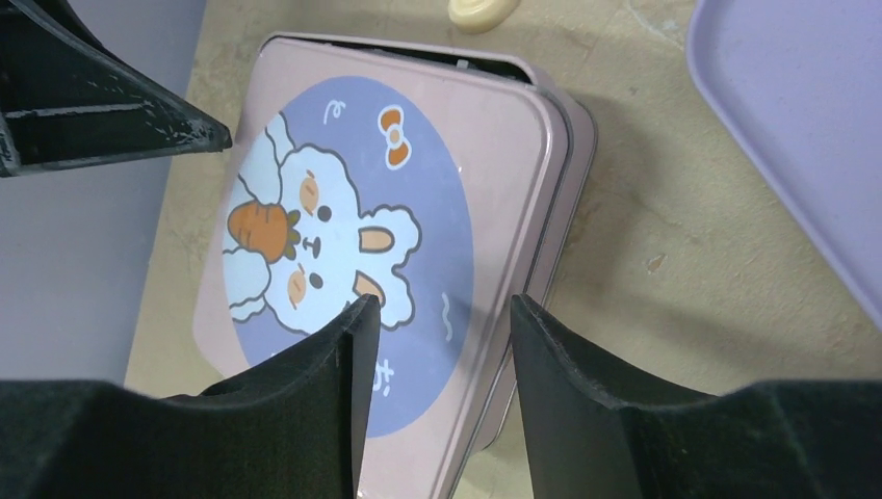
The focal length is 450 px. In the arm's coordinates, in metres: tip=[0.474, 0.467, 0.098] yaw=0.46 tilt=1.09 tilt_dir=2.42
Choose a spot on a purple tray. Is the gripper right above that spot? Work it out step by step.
Purple tray: at (782, 54)
Going straight down, the gripper lands at: (471, 301)
Offset right in the image: about 0.095 m
Offset up in the image: about 0.086 m
Image right, in the arm's axes = (cos(yaw), sin(yaw)) = (cos(0.46), sin(0.46)) = (0.896, 0.444)
Image up, in the arm's axes = (-sin(yaw), cos(yaw)) = (-0.444, 0.896)
Move = offset right * image right + offset up * image up = 0.095 * (0.896, 0.444) + 0.086 * (-0.444, 0.896) = (0.047, 0.119) m
Goal = tip + move = (0.474, 0.467) + (0.047, 0.119) = (0.521, 0.586) m
Distance to move = sqrt(0.047^2 + 0.119^2) = 0.128 m
Lined up (within 0.02 m)? 0.128 >= 0.02, so no
